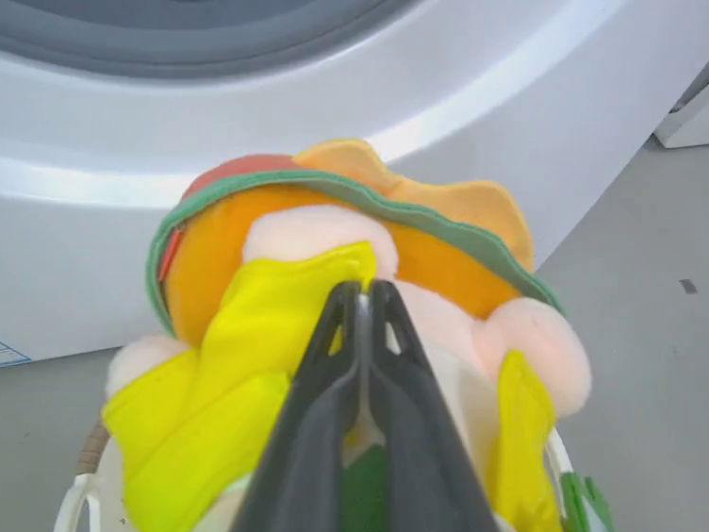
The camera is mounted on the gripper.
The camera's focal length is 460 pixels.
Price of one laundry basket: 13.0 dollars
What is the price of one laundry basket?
13.0 dollars
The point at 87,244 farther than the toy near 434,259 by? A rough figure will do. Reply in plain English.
The point at 87,244 is 164 millimeters farther back.
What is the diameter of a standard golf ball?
A standard golf ball is about 43 millimetres in diameter.
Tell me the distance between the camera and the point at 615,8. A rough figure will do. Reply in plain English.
Maybe 233 millimeters.
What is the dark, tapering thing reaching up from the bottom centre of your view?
Your gripper's jaws
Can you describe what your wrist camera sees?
Dark gripper jaws are over a basket of soft plush items and bright yellow fabric, with the front of a white machine with a round door behind it on a grey floor.
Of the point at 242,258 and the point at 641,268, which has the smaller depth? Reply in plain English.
The point at 242,258 sits closer.
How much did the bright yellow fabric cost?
I can't tell from the photo
